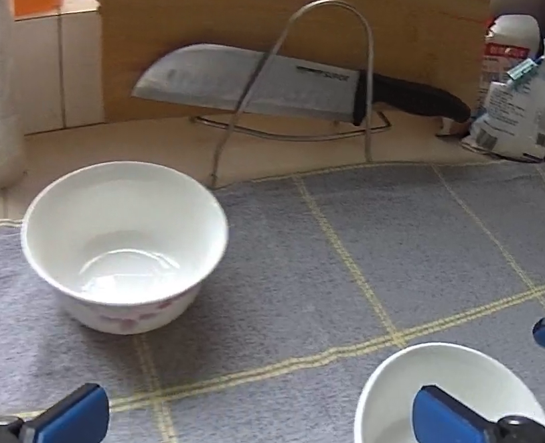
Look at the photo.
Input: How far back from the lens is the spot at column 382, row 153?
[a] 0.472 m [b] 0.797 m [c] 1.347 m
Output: a
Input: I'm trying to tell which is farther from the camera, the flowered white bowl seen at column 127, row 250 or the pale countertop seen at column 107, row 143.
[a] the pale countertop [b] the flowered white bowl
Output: a
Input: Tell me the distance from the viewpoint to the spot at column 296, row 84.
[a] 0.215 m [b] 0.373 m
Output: b
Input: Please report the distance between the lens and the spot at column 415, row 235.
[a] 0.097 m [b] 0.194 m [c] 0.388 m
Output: c
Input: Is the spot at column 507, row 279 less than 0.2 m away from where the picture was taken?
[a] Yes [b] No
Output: b
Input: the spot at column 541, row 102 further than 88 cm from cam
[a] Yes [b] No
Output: b
